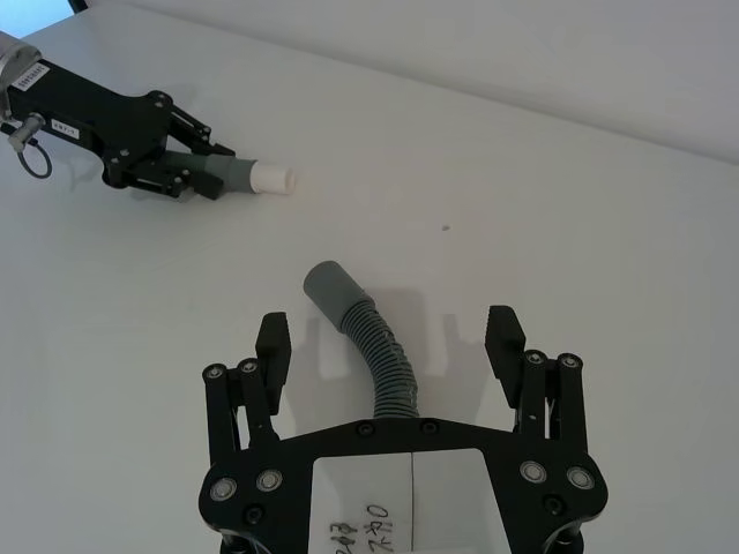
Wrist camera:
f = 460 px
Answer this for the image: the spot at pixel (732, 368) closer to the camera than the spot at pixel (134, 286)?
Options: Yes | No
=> Yes
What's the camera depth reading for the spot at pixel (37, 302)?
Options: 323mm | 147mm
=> 323mm
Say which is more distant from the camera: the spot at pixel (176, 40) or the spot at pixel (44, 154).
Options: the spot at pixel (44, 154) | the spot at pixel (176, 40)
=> the spot at pixel (176, 40)
